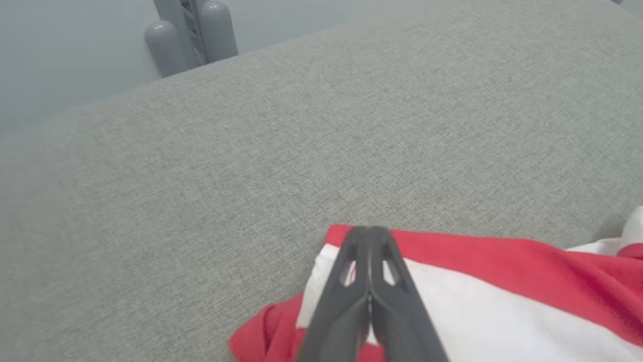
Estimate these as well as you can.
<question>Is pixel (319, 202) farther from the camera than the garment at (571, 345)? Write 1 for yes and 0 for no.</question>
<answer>1</answer>
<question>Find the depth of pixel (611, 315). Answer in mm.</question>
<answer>125mm</answer>
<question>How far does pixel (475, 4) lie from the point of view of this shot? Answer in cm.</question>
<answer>32.9cm</answer>
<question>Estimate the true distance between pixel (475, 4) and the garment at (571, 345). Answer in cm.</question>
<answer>30.9cm</answer>
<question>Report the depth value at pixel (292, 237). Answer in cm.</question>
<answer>17.6cm</answer>
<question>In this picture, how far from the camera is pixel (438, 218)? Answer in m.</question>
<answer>0.183m</answer>
